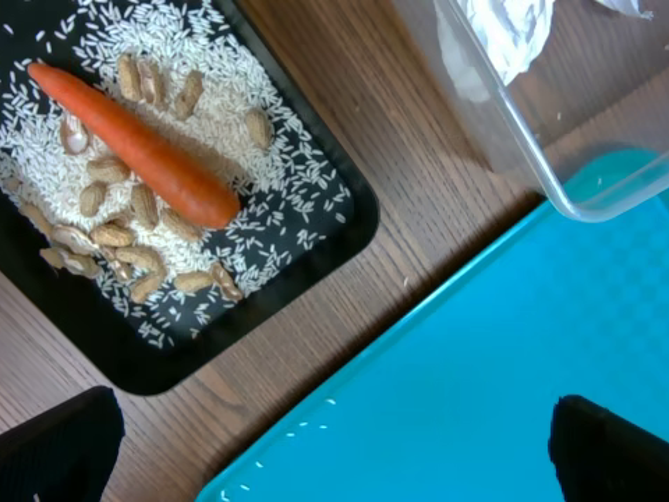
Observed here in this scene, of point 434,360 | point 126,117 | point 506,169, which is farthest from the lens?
point 434,360

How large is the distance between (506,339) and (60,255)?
0.955ft

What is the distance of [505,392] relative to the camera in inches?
12.53

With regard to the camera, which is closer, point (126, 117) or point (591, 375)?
point (126, 117)

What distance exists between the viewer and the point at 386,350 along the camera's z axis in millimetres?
307

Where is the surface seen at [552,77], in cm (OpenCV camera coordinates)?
(13.2, -10.5, 27.1)

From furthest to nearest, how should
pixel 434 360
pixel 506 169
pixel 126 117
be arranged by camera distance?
pixel 434 360 > pixel 506 169 > pixel 126 117

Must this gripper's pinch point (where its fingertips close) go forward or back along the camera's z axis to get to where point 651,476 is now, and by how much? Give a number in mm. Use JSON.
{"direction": "back", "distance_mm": 29}

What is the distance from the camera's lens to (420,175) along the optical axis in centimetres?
28.2

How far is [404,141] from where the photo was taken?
0.28 meters

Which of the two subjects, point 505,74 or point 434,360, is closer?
point 505,74

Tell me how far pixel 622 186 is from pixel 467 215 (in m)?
0.10

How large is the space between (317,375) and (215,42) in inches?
8.60

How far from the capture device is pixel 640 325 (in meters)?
0.31

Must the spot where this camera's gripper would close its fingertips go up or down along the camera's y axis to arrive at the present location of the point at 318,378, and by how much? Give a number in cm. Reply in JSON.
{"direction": "down", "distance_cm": 5.4}

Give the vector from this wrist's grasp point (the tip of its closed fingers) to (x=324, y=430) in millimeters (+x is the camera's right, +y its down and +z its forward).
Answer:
(-7, 93, 224)

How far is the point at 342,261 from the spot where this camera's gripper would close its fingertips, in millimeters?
178

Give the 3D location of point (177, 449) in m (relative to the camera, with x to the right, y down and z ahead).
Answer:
(-0.112, 0.142, 0.322)

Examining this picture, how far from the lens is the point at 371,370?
0.31m

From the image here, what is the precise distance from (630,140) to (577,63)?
0.06 m

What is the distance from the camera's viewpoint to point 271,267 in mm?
289

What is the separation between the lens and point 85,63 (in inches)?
9.95

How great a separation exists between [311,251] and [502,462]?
0.21 meters

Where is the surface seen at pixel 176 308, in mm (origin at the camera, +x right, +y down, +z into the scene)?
(-102, 37, 292)

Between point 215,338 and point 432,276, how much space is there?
147mm

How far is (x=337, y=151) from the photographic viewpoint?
26.6 centimetres

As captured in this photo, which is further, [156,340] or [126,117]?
[156,340]
